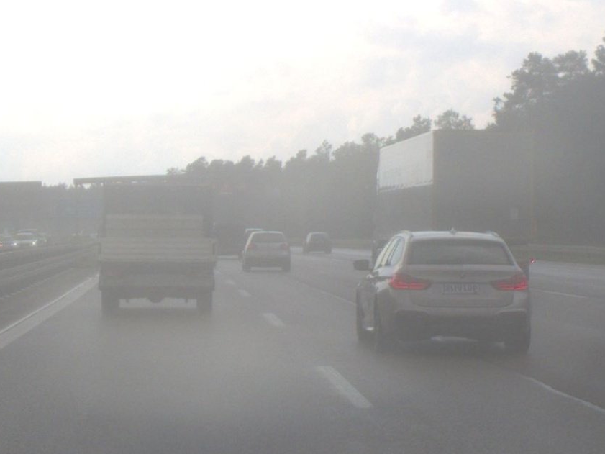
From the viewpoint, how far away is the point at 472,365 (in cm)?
2750

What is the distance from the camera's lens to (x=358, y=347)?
90.7ft

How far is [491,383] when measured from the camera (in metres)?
27.6

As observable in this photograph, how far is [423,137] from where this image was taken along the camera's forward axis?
200ft

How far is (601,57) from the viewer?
60806 millimetres

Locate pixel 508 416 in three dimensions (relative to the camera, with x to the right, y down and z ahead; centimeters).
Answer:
(229, 210, 2755)

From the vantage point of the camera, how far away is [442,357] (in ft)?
90.6

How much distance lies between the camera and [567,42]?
60819 mm

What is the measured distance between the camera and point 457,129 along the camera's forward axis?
60844 mm

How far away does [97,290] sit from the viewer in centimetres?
4110
